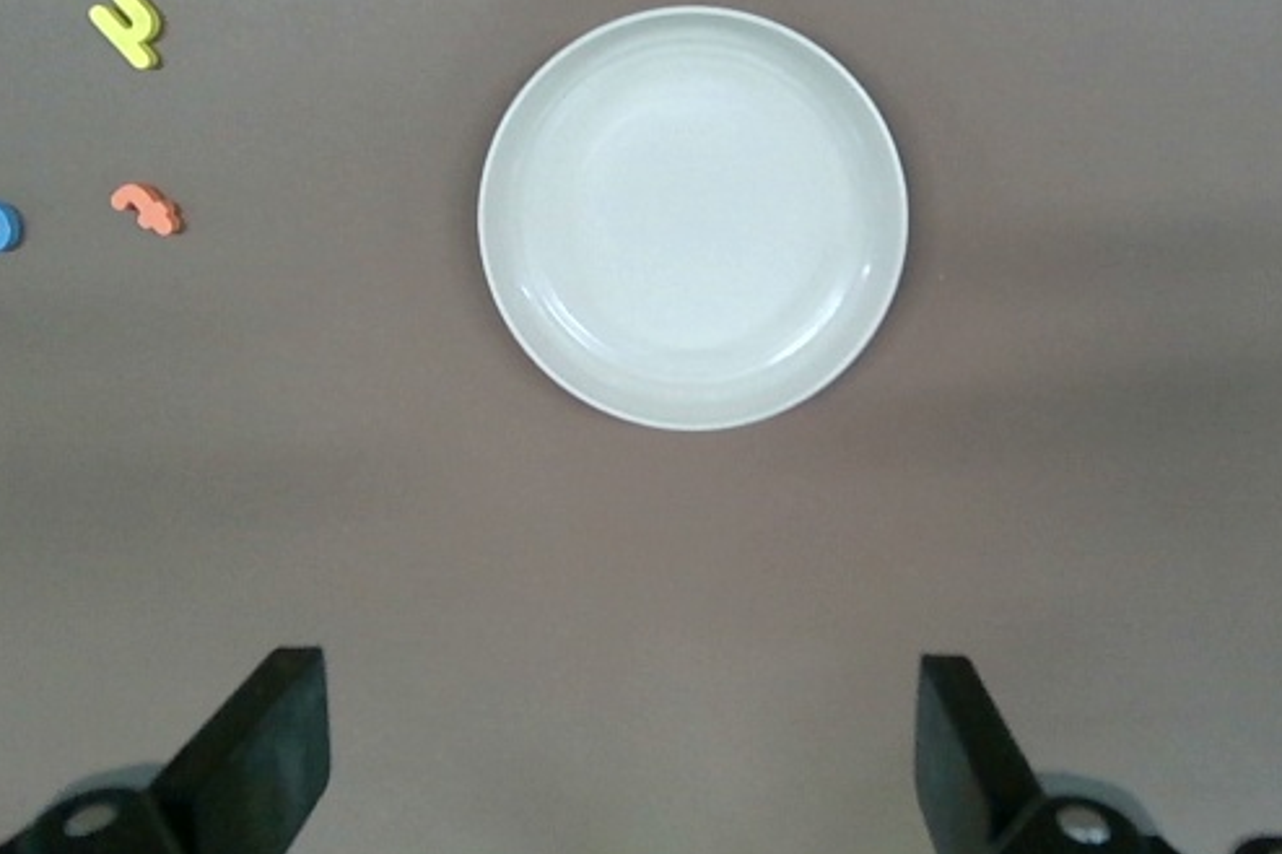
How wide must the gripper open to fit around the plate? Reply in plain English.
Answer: 19.8 centimetres wide.
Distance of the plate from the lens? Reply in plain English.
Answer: Estimated at 48.1 centimetres.
